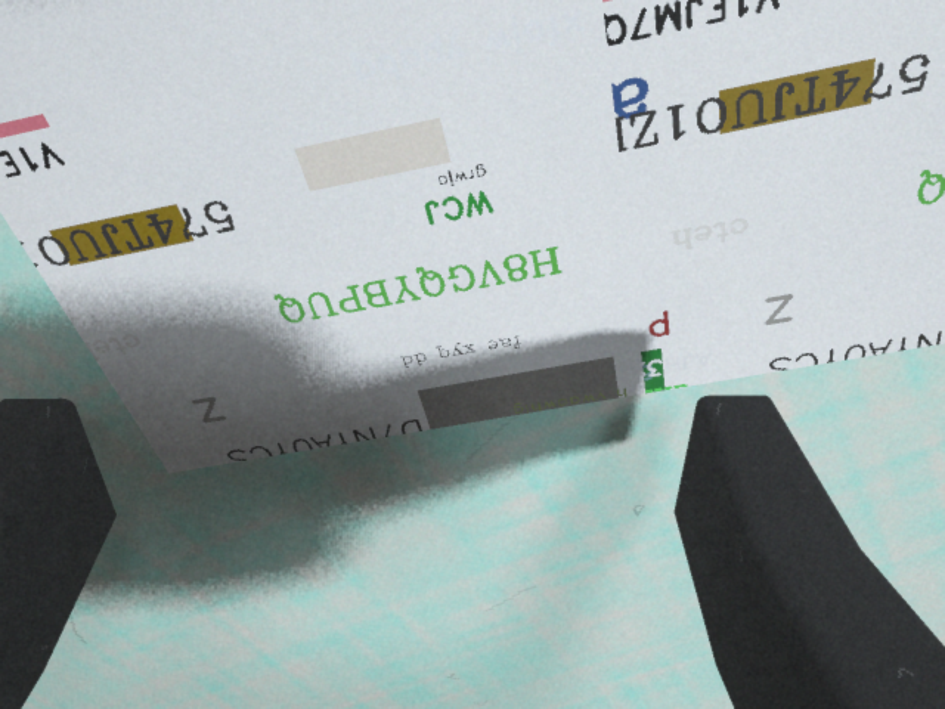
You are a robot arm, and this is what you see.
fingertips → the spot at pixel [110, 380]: 1.7 inches
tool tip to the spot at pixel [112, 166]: 1.9 inches
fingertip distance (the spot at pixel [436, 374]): 0.7 inches
